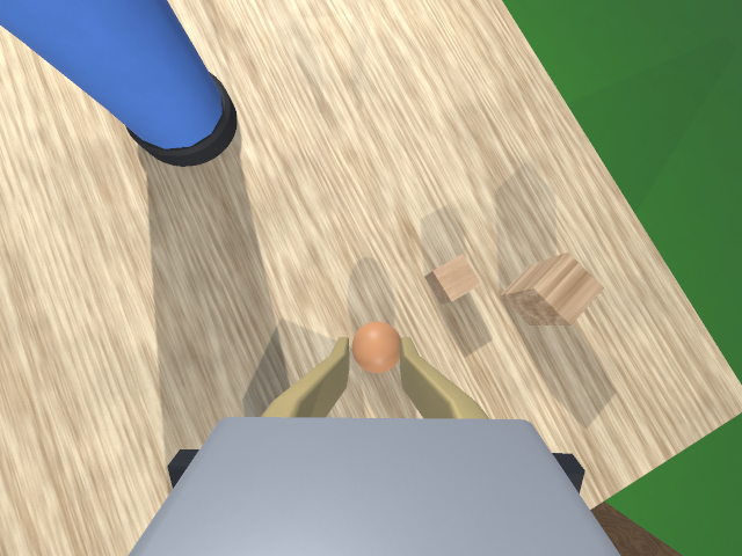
the ball @ 376,346 depth value ... 21.8 cm
the block @ 552,292 sideways correction ... Right by 13.0 cm
in-plane offset from the gripper axis to the block @ 452,279 ... Right by 6.2 cm; up by 0.7 cm
Wrist camera up/down from the gripper's centerline toward pixel 203,247 ... Up
required lateral move for pixel 420,144 ... Right
the block @ 452,279 ahead of fingertips along the gripper's axis ... 10.3 cm
the block @ 552,292 height off gripper centerline, wrist view ... Up by 0.4 cm
pixel 203,247 left or right of hand ... Left
